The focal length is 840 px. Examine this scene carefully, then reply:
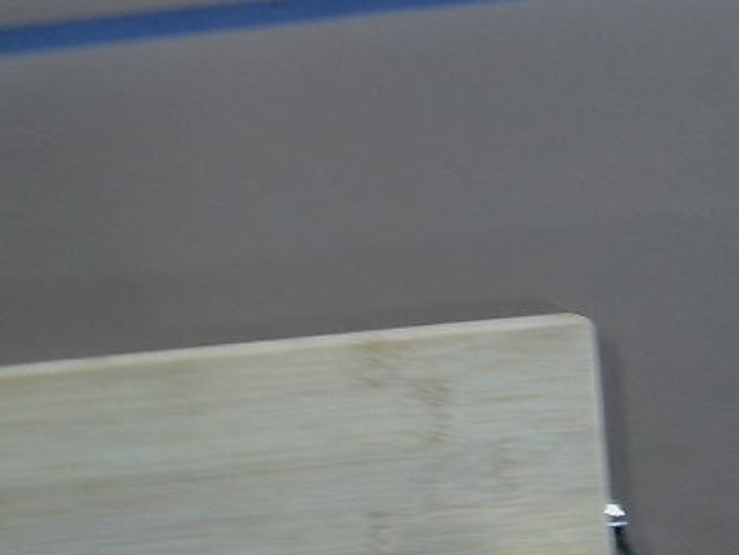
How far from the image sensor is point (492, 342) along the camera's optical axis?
263 mm

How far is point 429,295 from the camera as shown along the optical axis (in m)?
0.279

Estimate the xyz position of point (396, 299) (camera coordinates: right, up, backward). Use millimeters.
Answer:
(9, -7, -278)

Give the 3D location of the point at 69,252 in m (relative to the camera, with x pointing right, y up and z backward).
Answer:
(-0.099, 0.008, -0.270)

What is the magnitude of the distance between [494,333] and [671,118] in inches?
3.75

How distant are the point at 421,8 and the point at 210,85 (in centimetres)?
7.5

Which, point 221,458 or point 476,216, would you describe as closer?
point 221,458

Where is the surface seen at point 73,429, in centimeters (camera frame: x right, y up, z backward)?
(-9.2, -4.7, -25.6)

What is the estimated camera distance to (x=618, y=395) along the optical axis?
284mm

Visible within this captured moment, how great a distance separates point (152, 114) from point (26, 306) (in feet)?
0.248

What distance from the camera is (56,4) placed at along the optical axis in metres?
0.269

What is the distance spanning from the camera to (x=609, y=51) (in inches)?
11.16

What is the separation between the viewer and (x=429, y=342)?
26.2 cm

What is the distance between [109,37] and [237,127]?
52 mm

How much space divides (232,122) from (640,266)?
14.3 cm

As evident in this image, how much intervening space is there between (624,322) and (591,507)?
0.060 m

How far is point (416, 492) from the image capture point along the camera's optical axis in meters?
0.262

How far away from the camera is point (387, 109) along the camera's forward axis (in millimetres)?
278

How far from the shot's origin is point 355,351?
0.260m

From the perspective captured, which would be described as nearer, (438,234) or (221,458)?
(221,458)

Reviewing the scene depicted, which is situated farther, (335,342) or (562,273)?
(562,273)
